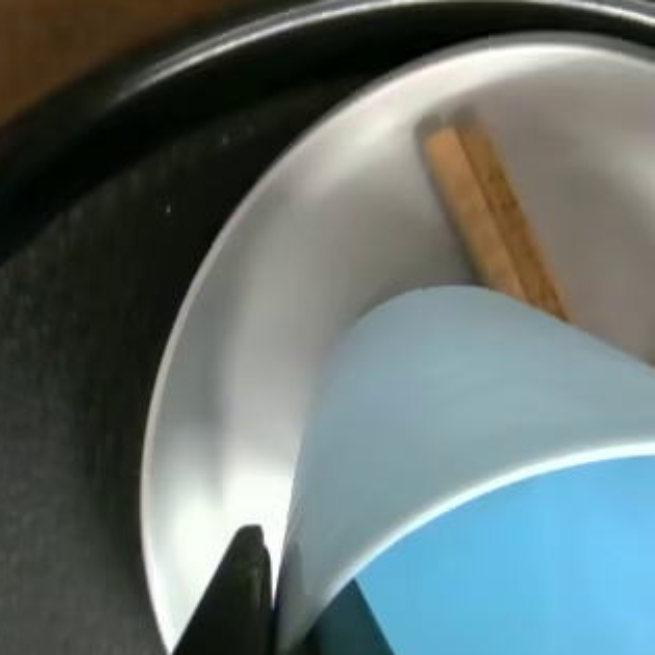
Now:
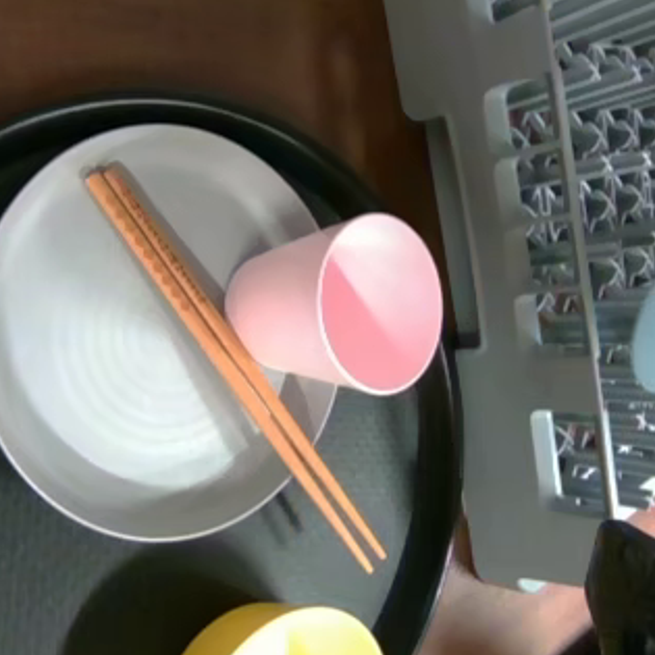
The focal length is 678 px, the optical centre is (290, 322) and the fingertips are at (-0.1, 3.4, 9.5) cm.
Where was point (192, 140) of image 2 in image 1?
[642, 86]
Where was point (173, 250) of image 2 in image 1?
[563, 303]
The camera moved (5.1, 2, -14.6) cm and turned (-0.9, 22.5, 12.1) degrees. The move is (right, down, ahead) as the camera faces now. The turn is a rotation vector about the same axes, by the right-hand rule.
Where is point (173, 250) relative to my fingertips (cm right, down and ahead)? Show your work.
Same point in image 1: (563, 303)
Lens distortion: small
Without the rotation = (563, 303) rotated by (0.9, -22.5, -12.1) degrees = (275, 268)
Parallax in x = 275 - 173 = 102 px
Pixels from centre = 275 - 290 = -15 px
Depth = (focal length · move right - pixels from centre · move ahead) / parallax = (678 · 5.1 - (-15) · (-14.6)) / 102 = (3457.8 - 219) / 102 = 3238.8 / 102 = 31.8 cm
Right of the camera = (x - centre x) · depth / focal length = (173 - 290) · 31.8 / 678 = -5.5 cm
Down from the camera = (y - centre y) · depth / focal length = (250 - 322) · 31.8 / 678 = -3.4 cm
From the fingertips = (right, down, depth) - fingertips = (-5.5, -3.4, 31.8) - (-0.1, 3.4, 9.5) = (-5.4, -6.8, 22.3) cm
Between the fingers? no
